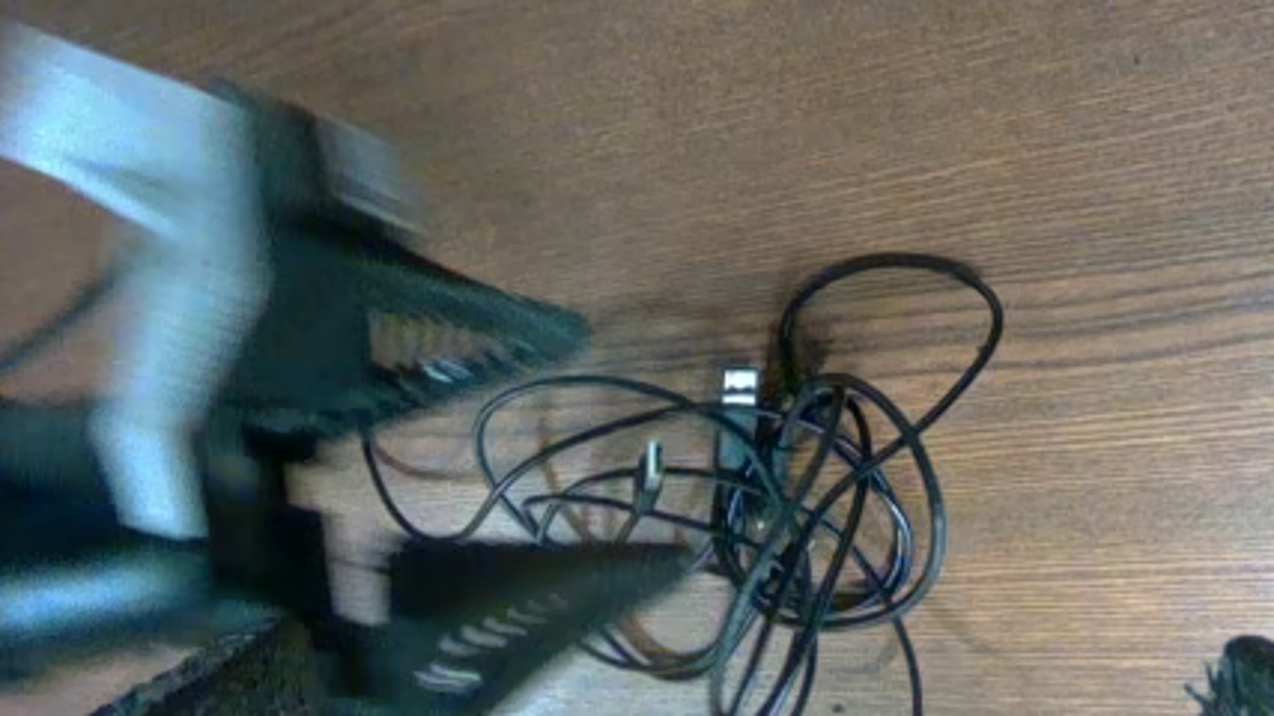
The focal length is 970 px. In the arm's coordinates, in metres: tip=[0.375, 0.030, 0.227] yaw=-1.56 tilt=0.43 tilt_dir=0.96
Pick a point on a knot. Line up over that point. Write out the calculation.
Knot: pixel (798, 505)
Going straight down, the gripper lands at: (1032, 306)
Gap right in the picture ≈ -0.080 m
Gap up in the picture ≈ -0.079 m
Picture right, in the arm's axes = (cos(yaw), sin(yaw)) = (cos(-1.56), sin(-1.56)) = (0.011, -1.000)
Picture up, in the arm's axes = (-sin(yaw), cos(yaw)) = (1.000, 0.011)
Move = gap right × picture right + gap up × picture up = -0.080 × (0.011, -1.000) + (-0.079) × (1.000, 0.011) = (-0.080, 0.079) m
Target = tip + move = (0.375, 0.030) + (-0.080, 0.079) = (0.295, 0.109) m
Length of the move = √((-0.080)² + 0.079²) = 0.112 m
Lined up to begin with (within 0.02 m)? 0.112 ≥ 0.02, so no
